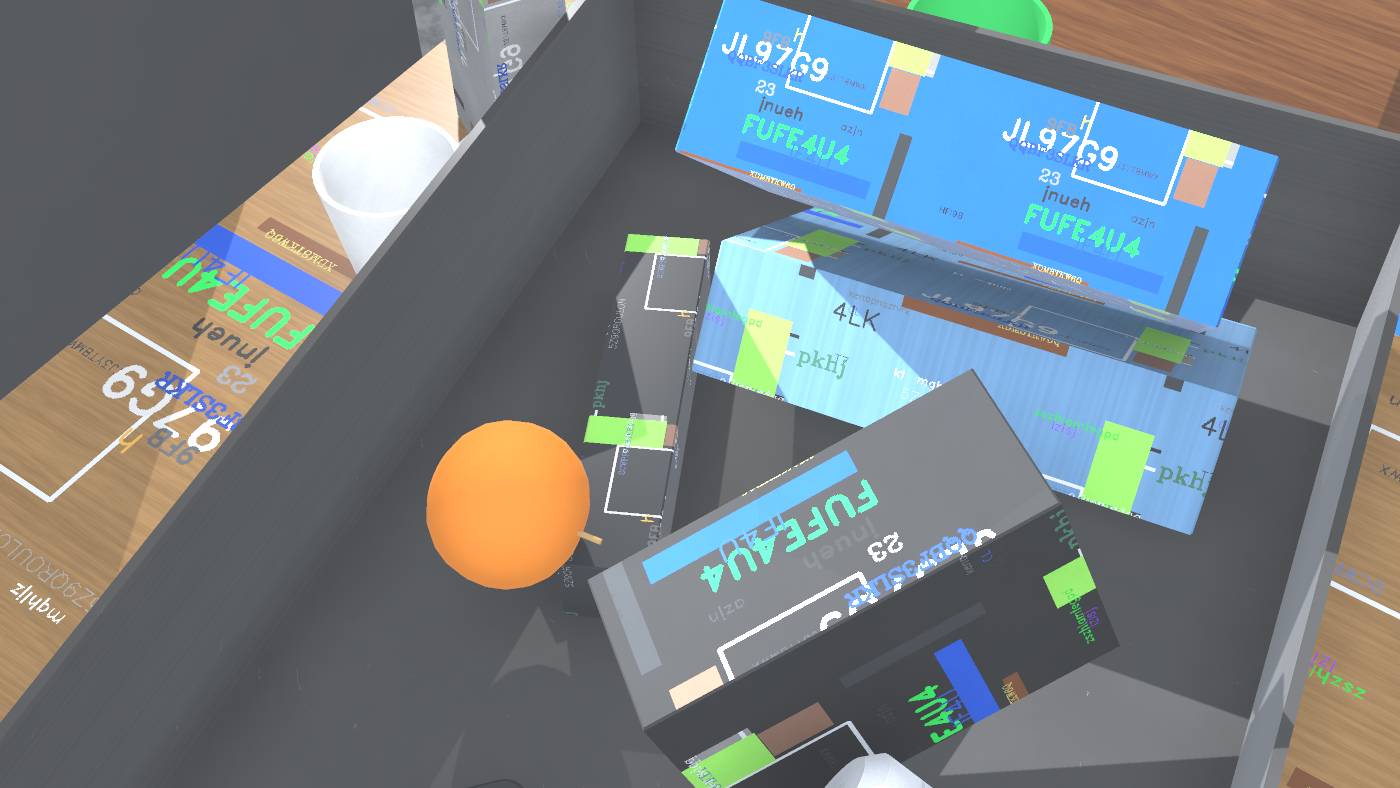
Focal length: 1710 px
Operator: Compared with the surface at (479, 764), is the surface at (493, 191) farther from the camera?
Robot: yes
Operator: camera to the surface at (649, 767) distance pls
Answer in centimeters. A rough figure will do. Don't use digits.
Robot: sixty-nine centimetres
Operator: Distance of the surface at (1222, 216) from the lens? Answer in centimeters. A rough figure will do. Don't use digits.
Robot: fifty-eight centimetres
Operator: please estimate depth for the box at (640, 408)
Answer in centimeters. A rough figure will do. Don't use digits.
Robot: seventy-seven centimetres
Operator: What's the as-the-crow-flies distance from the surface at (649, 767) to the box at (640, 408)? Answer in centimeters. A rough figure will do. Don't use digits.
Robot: sixteen centimetres
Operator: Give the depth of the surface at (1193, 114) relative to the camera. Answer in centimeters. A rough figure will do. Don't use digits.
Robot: seventy-nine centimetres
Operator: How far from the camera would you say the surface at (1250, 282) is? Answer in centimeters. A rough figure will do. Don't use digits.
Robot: eighty-five centimetres
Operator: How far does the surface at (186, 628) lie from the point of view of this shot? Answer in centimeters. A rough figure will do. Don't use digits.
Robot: sixty-seven centimetres
